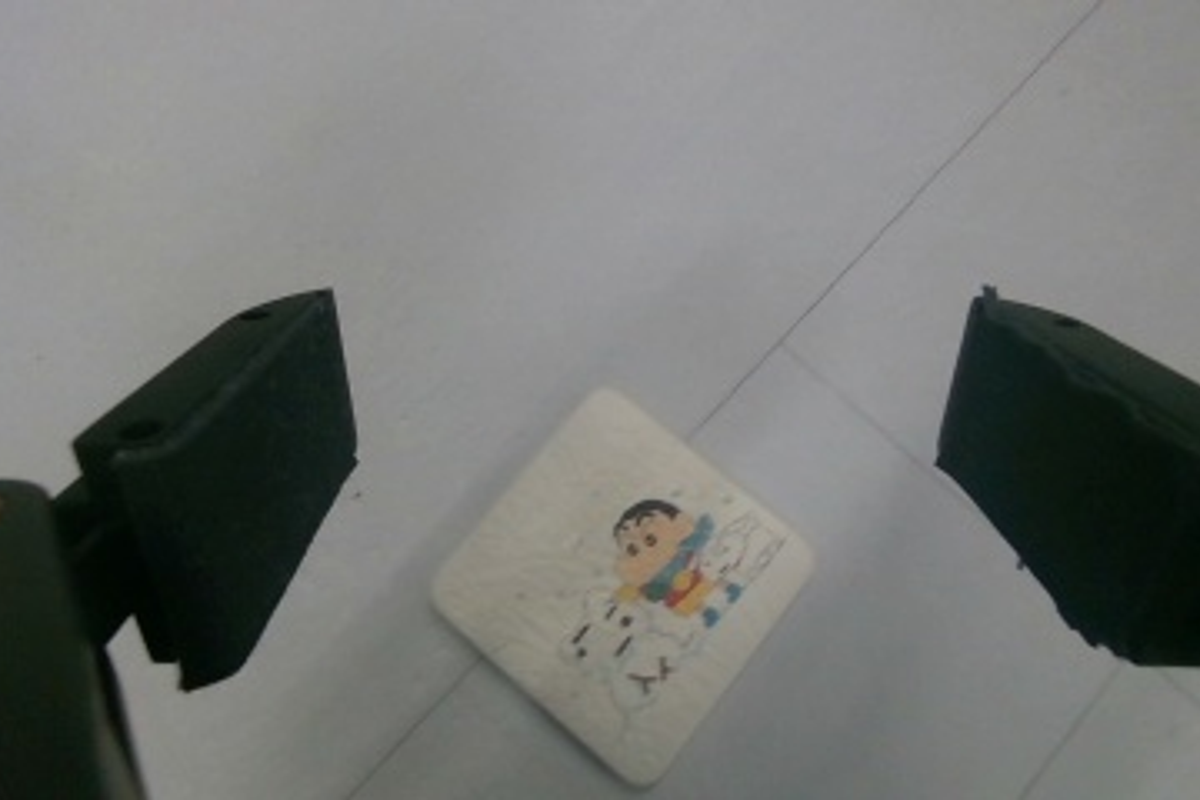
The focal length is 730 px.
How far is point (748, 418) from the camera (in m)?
0.15
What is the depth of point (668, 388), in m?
0.16
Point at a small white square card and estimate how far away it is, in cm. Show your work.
Position in the image: (628, 575)
Endpoints: (512, 490), (734, 676)
Apparent span = sqrt((734 - 512)^2 + (676 - 490)^2) = 290 px
Actual span: about 5.6 cm
Depth = focal length * actual span / apparent span = 730 * 5.6 / 290 = 14.1 cm
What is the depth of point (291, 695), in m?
0.14
